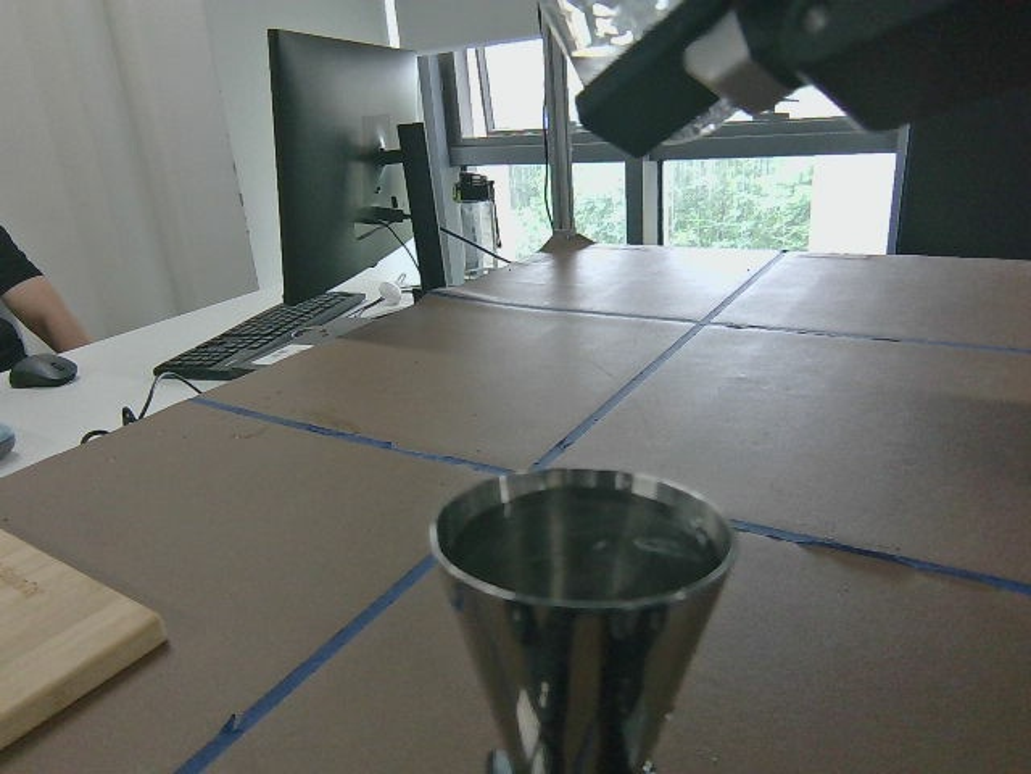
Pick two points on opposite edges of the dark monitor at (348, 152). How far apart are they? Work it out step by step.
Real size ~ 30.8 cm
Edge pixels: (342, 41), (356, 273)
Size in the image = sqrt((356 - 342)**2 + (273 - 41)**2) = 232 px
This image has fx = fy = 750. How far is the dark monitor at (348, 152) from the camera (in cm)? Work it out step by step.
Distance = focal length * real size / size in the image = 750 * 30.8 / 232 = 99.6 cm
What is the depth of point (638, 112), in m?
0.16
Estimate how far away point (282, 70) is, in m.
0.85
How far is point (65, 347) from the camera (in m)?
1.52
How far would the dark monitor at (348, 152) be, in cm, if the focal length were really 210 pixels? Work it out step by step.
Distance = focal length * real size / size in the image = 210 * 30.8 / 232 = 27.9 cm
